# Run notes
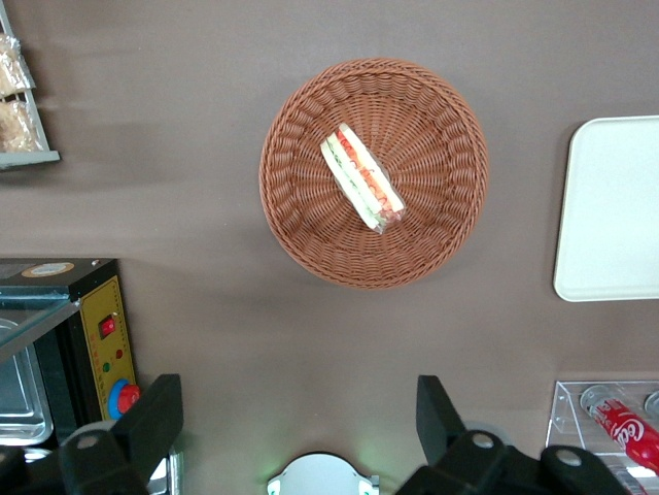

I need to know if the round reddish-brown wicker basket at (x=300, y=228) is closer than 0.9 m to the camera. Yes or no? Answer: yes
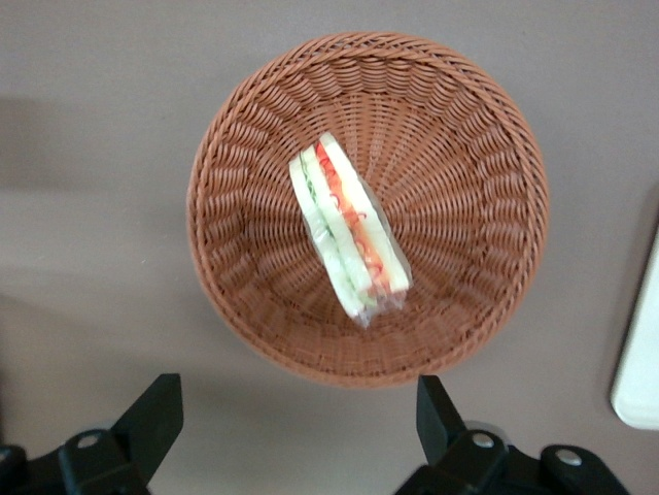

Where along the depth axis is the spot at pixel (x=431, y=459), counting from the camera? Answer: 0.126 m
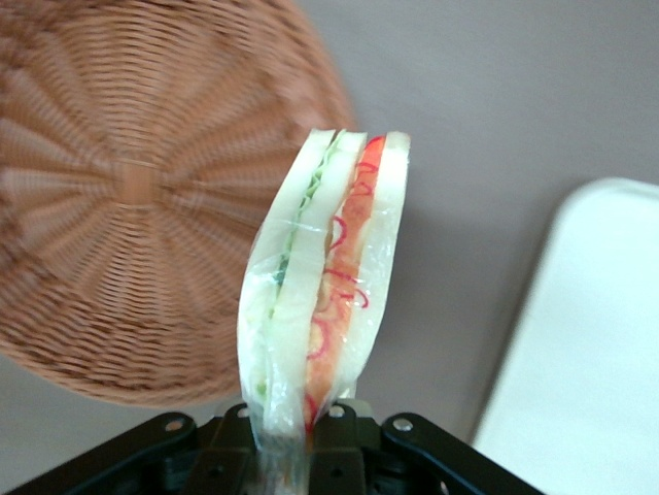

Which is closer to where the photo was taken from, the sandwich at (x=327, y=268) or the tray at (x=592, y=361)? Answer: the sandwich
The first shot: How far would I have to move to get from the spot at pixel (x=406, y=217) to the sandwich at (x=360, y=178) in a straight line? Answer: 0.124 m
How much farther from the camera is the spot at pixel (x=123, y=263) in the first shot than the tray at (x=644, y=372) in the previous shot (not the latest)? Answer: 0.198 m
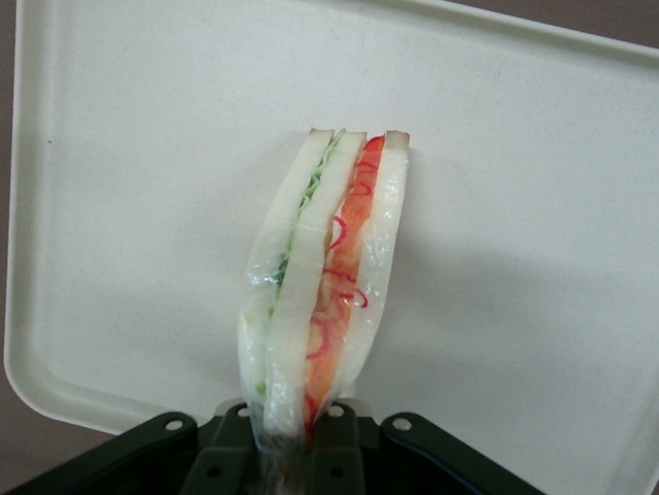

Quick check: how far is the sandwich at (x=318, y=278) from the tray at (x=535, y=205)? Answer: 0.136 m
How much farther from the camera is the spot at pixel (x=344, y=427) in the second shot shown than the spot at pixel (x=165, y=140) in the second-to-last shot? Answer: 0.179 m
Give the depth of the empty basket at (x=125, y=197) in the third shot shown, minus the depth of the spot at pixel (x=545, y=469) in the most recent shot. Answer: 0.040 m
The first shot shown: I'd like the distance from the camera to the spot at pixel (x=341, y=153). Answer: 0.503 m
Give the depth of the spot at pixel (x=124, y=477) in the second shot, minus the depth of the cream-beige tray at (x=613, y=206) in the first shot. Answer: -0.486 m
